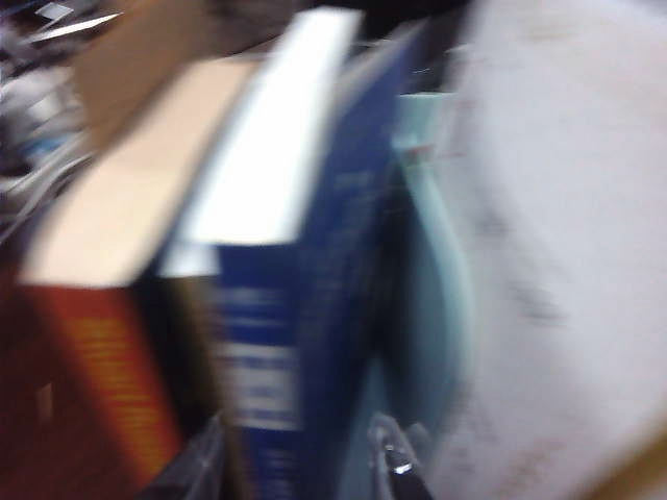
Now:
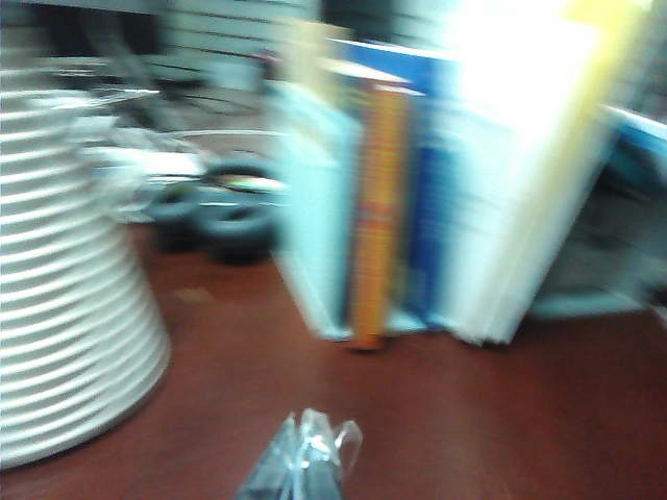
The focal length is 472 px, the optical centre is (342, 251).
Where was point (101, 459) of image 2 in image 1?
out of view
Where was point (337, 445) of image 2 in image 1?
out of view
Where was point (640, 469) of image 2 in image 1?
out of view
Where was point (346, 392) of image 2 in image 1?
out of view
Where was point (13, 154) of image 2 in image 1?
out of view
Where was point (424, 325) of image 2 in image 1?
out of view
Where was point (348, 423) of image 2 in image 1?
out of view
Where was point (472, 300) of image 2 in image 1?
out of view
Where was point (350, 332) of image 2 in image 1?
out of view
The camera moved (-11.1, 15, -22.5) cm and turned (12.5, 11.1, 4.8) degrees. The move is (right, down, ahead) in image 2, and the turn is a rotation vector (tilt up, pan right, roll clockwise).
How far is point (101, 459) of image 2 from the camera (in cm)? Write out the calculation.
In image 1: out of view, so can't triangulate
Estimated depth ≈ 28.5 cm
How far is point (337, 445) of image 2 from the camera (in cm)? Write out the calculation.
In image 1: out of view, so can't triangulate
Estimated depth ≈ 30.8 cm
